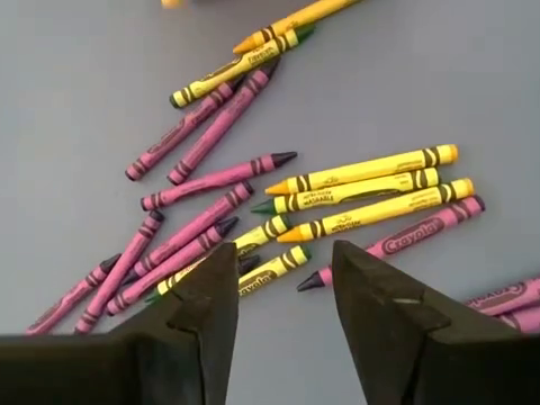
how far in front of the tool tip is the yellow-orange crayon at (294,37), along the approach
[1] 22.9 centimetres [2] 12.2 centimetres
2
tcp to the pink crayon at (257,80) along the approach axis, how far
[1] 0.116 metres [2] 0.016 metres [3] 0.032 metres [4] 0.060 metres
1
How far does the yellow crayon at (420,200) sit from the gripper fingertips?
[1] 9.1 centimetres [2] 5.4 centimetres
1
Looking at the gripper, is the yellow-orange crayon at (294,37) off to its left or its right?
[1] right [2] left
1
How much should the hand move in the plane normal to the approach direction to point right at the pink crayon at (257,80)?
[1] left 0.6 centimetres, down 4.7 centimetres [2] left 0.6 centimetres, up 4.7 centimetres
2
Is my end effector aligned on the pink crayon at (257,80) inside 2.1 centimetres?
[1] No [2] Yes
1
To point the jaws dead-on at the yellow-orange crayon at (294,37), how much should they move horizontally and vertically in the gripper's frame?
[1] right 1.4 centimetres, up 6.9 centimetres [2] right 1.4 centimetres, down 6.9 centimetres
1
